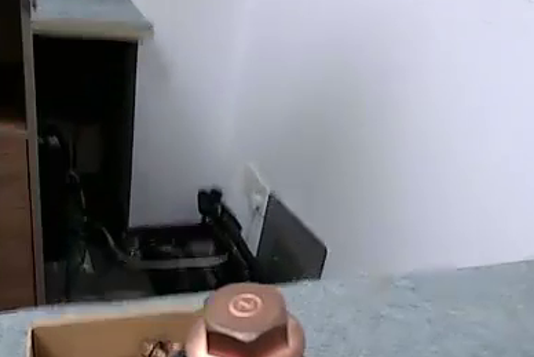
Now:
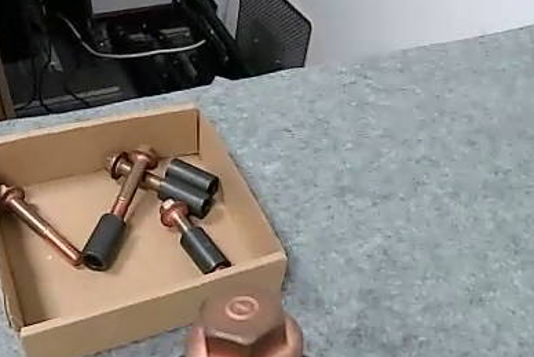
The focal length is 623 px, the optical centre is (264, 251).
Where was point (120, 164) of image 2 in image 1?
[156, 352]
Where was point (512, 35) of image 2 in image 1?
[511, 267]
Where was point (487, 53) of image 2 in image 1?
[490, 281]
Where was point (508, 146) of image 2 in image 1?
out of view
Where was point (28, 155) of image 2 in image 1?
[77, 336]
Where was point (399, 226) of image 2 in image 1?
out of view
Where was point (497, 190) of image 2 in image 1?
out of view
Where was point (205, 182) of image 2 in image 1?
out of view
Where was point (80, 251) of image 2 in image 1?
out of view
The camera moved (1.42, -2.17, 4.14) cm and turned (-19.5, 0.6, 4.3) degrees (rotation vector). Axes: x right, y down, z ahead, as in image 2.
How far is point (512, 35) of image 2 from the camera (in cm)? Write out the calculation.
Same point in image 1: (511, 267)
Lens distortion: small
With the camera's turn undone = (511, 267) rotated by (19.5, -0.6, -4.3) degrees = (509, 29)
Shift in y = 29 - 35 = -6 px, too small to triangulate
Estimated depth ≈ 63.4 cm
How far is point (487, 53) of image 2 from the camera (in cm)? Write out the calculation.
Same point in image 1: (490, 281)
Lens distortion: small
With the camera's turn undone = (490, 281) rotated by (19.5, -0.6, -4.3) degrees = (487, 46)
Shift in y = 46 - 53 = -7 px, too small to triangulate
Estimated depth ≈ 61.1 cm
